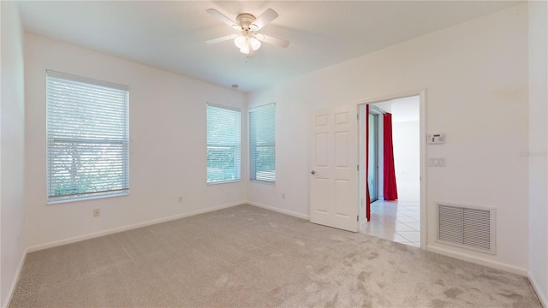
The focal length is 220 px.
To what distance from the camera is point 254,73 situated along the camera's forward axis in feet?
13.5

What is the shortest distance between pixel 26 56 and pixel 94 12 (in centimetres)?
130

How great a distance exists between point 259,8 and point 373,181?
5176 millimetres

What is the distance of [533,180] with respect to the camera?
215 centimetres

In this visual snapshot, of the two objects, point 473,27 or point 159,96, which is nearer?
point 473,27

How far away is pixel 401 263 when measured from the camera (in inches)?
97.5

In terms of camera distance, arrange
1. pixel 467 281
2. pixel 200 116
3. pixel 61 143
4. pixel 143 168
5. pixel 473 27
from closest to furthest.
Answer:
pixel 467 281, pixel 473 27, pixel 61 143, pixel 143 168, pixel 200 116

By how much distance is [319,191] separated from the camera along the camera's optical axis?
155 inches

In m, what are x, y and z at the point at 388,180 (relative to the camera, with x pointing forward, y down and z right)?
(5.88, 0.73, 3.08)

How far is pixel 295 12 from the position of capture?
2.39 meters

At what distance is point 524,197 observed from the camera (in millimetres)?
2275

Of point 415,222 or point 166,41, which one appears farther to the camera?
point 415,222

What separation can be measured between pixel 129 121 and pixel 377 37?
3991mm

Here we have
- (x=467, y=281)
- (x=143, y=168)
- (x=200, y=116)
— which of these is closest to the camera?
(x=467, y=281)

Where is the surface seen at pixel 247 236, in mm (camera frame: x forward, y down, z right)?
(3316, 1254, -409)

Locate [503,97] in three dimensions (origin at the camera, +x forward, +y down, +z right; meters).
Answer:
(2.37, -0.61, 2.49)

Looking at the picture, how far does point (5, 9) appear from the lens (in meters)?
1.87

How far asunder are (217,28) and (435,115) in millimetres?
2947

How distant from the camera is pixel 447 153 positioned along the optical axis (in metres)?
2.71

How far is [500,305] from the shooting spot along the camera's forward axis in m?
1.80

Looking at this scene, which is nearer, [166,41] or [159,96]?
[166,41]

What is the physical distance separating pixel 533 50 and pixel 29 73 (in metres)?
5.73

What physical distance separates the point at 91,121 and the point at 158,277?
258 centimetres
